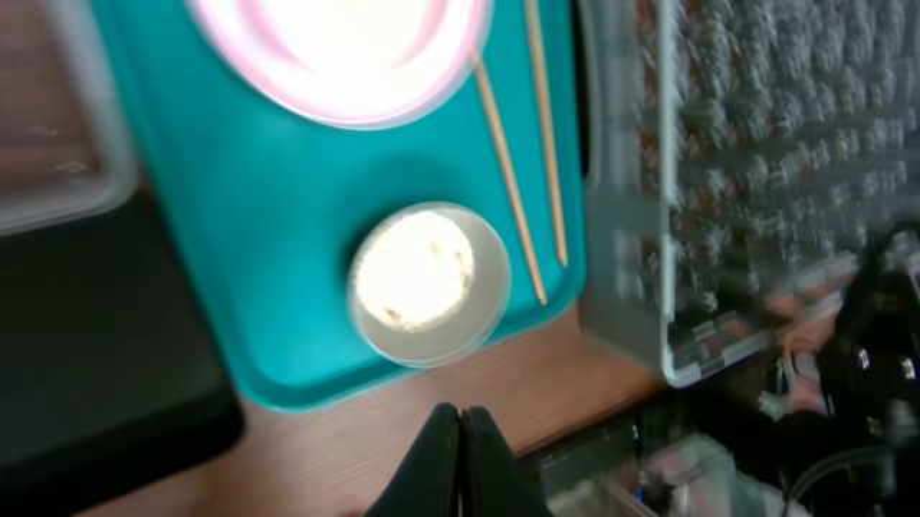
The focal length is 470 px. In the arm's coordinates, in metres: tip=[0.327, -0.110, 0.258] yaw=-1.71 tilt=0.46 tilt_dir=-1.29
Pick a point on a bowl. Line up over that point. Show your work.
Bowl: at (429, 346)
Where the gripper would land: (304, 213)
Offset right in the image ~ 0.081 m
Offset up in the image ~ -0.103 m
Image right, in the arm's axes = (cos(yaw), sin(yaw)) = (cos(-1.71), sin(-1.71)) = (-0.139, -0.990)
Image up, in the arm's axes = (-sin(yaw), cos(yaw)) = (0.990, -0.139)
Move = offset right * image right + offset up * image up = 0.081 * (-0.139, -0.990) + (-0.103) * (0.990, -0.139) = (-0.113, -0.066) m
Goal = tip + move = (0.327, -0.110) + (-0.113, -0.066) = (0.214, -0.176) m
Distance to move = sqrt((-0.113)**2 + (-0.066)**2) = 0.131 m
Already lined up (within 0.02 m)? 0.131 >= 0.02, so no
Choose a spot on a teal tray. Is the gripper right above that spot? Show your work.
Teal tray: at (279, 185)
Where the gripper would land: (304, 213)
Offset right in the image ~ -0.014 m
Offset up in the image ~ 0.020 m
Image right, in the arm's axes = (cos(yaw), sin(yaw)) = (cos(-1.71), sin(-1.71)) = (-0.139, -0.990)
Image up, in the arm's axes = (-sin(yaw), cos(yaw)) = (0.990, -0.139)
Move = offset right * image right + offset up * image up = -0.014 * (-0.139, -0.990) + 0.020 * (0.990, -0.139) = (0.022, 0.011) m
Goal = tip + move = (0.327, -0.110) + (0.022, 0.011) = (0.349, -0.099) m
Distance to move = sqrt(0.022**2 + 0.011**2) = 0.025 m
Lined up (within 0.02 m)? 0.025 >= 0.02, so no
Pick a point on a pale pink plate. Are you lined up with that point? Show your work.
Pale pink plate: at (360, 62)
Where the gripper would land: (304, 213)
Offset right in the image ~ 0.042 m
Offset up in the image ~ 0.101 m
Image right, in the arm's axes = (cos(yaw), sin(yaw)) = (cos(-1.71), sin(-1.71)) = (-0.139, -0.990)
Image up, in the arm's axes = (-sin(yaw), cos(yaw)) = (0.990, -0.139)
Move = offset right * image right + offset up * image up = 0.042 * (-0.139, -0.990) + 0.101 * (0.990, -0.139) = (0.094, -0.056) m
Goal = tip + move = (0.327, -0.110) + (0.094, -0.056) = (0.421, -0.166) m
Distance to move = sqrt(0.094**2 + (-0.056)**2) = 0.109 m
Lined up (within 0.02 m)? 0.109 >= 0.02, so no
